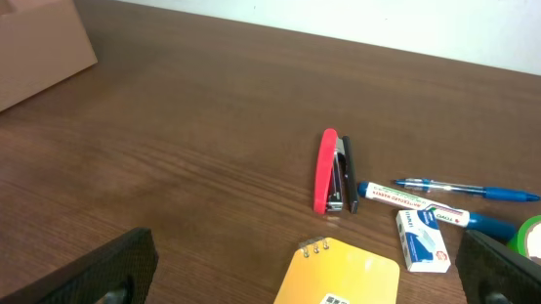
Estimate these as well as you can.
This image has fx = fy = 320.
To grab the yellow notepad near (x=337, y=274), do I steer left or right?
right
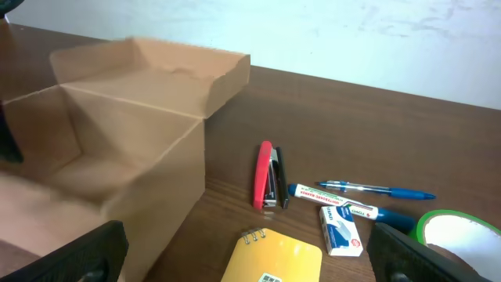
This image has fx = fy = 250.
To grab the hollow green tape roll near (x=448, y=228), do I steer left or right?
right
